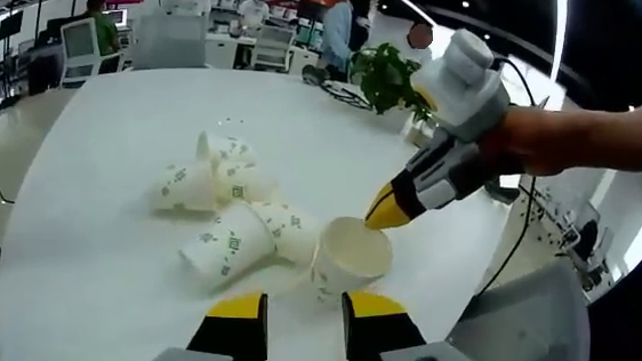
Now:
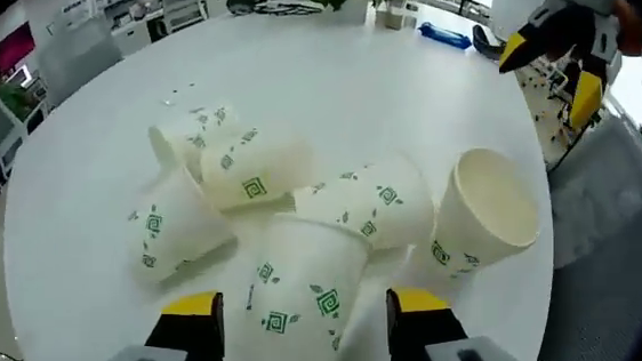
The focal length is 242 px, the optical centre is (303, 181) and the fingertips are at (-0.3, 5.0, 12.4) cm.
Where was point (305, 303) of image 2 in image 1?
[224, 237]
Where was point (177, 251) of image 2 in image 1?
[182, 195]
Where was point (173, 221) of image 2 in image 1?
[189, 180]
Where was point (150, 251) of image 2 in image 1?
[169, 186]
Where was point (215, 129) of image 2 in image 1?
[236, 155]
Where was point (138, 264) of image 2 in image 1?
[158, 189]
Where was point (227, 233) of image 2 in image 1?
[212, 207]
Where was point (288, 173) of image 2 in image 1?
[257, 192]
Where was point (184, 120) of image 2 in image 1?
[223, 140]
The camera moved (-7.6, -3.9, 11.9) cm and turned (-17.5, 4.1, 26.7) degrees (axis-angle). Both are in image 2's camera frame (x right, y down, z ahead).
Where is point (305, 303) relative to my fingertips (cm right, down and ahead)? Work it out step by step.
Match in image 1: (224, 237)
Lens distortion: small
Corrected for the turn = (224, 237) rotated by (17.5, -4.1, -26.7) degrees = (225, 198)
Shift in y = 198 - 303 = -105 px
Pixels from centre = 198 - 181 = 17 px
Depth = (focal length * move down - pixels from centre * move ahead) / shift = (242 * (-3.9) - 17 * 11.9) / (-105) = (-943.8 - 202.3) / (-105) = -1146.1 / (-105) = 10.9 cm
Right of the camera ~ 0.1 cm
Down from the camera ~ 6.0 cm
Offset = (right, down, depth) - fingertips = (0.1, 6.0, 10.9) - (-0.3, 5.0, 12.4) = (0.4, 1.0, -1.5) cm
Is that point where the fingertips would close? maybe
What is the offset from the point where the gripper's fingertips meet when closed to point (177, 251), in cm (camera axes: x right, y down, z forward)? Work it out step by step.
Match in image 1: (182, 195)
Lens distortion: noticeable, but triangulation still works here
Corrected for the turn = (182, 195) rotated by (17.5, -4.1, -26.7) degrees = (164, 181)
Shift in y = 181 - 251 = -70 px
Pixels from centre = 181 - 181 = 0 px
Depth = (focal length * move down - pixels from centre * move ahead) / shift = (242 * (-3.9) - 0 * 11.9) / (-70) = (-943.8 - 0) / (-70) = -943.8 / (-70) = 13.5 cm
Right of the camera ~ -8.0 cm
Down from the camera ~ 4.5 cm
Offset = (right, down, depth) - fingertips = (-8.0, 4.5, 13.5) - (-0.3, 5.0, 12.4) = (-7.7, -0.5, 1.1) cm
Is that point where the fingertips would close? no
